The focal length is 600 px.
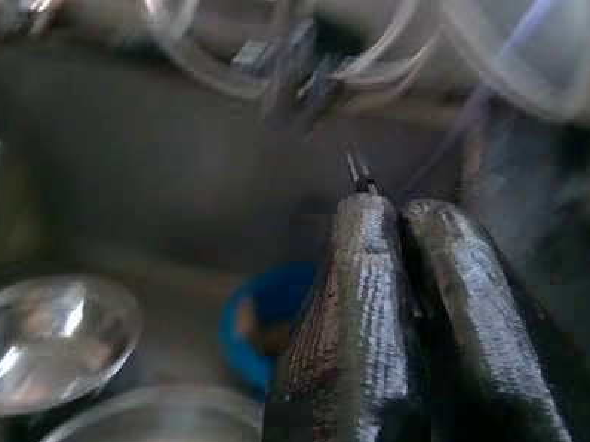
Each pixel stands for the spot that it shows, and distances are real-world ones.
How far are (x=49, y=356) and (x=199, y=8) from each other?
330mm

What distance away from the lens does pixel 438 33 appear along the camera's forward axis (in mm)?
367

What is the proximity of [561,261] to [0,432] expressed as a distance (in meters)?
0.420

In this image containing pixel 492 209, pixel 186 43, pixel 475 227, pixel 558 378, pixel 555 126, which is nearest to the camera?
pixel 558 378

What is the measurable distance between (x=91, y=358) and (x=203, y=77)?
26.1 centimetres

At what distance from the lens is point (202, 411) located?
18.45 inches

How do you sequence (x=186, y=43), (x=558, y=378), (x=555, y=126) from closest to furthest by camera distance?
(x=558, y=378)
(x=555, y=126)
(x=186, y=43)

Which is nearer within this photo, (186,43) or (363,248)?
(363,248)

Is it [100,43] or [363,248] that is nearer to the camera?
[363,248]

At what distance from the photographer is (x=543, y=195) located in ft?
1.166

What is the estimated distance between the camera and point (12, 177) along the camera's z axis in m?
0.601

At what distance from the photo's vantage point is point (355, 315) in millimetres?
64

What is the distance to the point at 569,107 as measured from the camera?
0.406 metres

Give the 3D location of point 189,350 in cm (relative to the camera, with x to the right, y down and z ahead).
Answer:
(-9.6, 11.9, 56.3)

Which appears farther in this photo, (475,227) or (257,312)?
(257,312)

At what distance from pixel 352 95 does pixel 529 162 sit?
13.6 cm

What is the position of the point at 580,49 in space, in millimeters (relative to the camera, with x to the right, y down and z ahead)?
(197, -118, 389)

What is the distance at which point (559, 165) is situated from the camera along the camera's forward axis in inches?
15.61

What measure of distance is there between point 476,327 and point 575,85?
0.391m

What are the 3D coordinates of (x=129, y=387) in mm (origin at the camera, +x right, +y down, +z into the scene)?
(-138, 140, 519)

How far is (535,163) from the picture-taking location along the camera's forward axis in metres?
0.397

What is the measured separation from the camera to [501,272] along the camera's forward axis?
0.234ft

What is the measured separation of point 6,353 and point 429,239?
1.735ft
